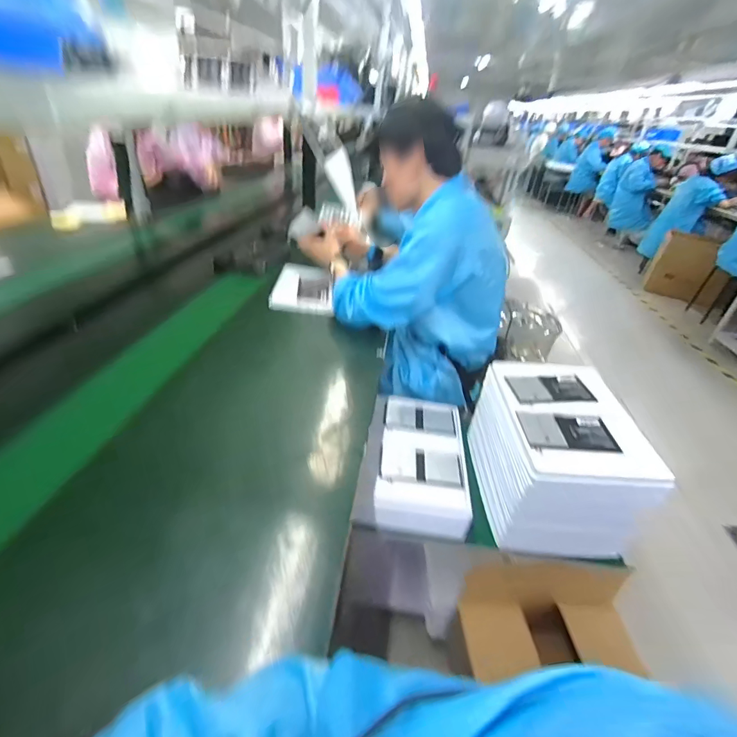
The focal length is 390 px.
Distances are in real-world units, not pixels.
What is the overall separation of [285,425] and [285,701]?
0.427 meters

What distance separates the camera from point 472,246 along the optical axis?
917mm

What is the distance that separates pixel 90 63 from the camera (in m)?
0.912

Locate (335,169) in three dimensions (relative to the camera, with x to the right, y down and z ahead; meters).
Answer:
(-0.108, -0.647, 1.266)

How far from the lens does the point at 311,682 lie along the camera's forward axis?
320mm

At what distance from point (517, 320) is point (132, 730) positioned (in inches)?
66.27

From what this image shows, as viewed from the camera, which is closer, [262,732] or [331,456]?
[262,732]

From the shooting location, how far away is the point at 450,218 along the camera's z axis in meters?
0.862

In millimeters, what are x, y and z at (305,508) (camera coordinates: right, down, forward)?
(-98, 216, 603)

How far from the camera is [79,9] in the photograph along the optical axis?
117.7 cm

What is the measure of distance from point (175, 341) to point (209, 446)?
12.96 inches

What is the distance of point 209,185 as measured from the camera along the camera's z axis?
2.031 meters

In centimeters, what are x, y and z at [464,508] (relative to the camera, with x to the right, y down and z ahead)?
(18.8, 27.4, 76.2)

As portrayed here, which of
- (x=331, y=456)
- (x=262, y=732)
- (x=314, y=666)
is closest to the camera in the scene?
(x=262, y=732)

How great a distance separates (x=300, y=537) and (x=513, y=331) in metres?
1.370

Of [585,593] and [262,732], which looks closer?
[262,732]

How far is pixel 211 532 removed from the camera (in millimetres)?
540

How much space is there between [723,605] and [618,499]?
1092 millimetres

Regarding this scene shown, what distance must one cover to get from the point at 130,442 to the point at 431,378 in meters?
0.761

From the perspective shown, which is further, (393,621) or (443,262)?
(393,621)

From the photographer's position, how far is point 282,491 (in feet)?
2.041

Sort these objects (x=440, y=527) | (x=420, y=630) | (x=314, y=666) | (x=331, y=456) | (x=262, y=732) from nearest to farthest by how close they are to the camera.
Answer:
(x=262, y=732), (x=314, y=666), (x=331, y=456), (x=440, y=527), (x=420, y=630)

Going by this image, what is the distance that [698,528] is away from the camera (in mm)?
1392
